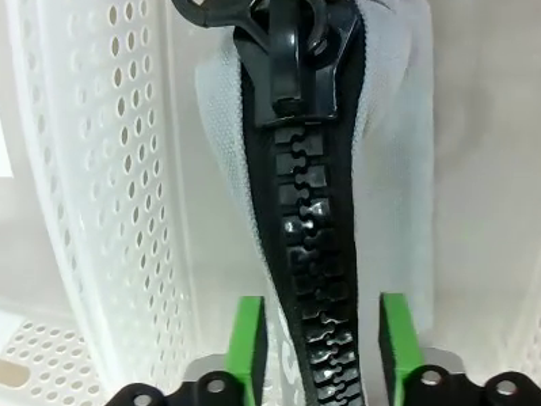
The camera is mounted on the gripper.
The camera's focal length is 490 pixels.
Looking at this photo, what's the depth of the spot at pixel (x=143, y=397)?
Answer:
It's roughly 100 mm from the lens.
Looking at this photo, what's the depth of the spot at pixel (x=341, y=26)?
Answer:
It's roughly 118 mm from the lens.
Looking at this photo, what's the depth of the spot at pixel (x=171, y=314)?
Answer:
It's roughly 248 mm from the lens.
Looking at this photo, what's the depth of the spot at pixel (x=12, y=37)?
Answer:
It's roughly 139 mm from the lens.
Looking at this photo, what's the depth of the spot at pixel (x=217, y=91)?
Answer:
It's roughly 132 mm from the lens.
Looking at this photo, what's the depth of the spot at pixel (x=524, y=132)?
Answer:
It's roughly 190 mm from the lens.
So how far is the spot at pixel (x=341, y=26) from the spot at pixel (x=12, y=37)?
Answer:
105 mm or so.
Find the distance between the spot at pixel (x=69, y=99) and the camera.
Answer:
154 mm or so.
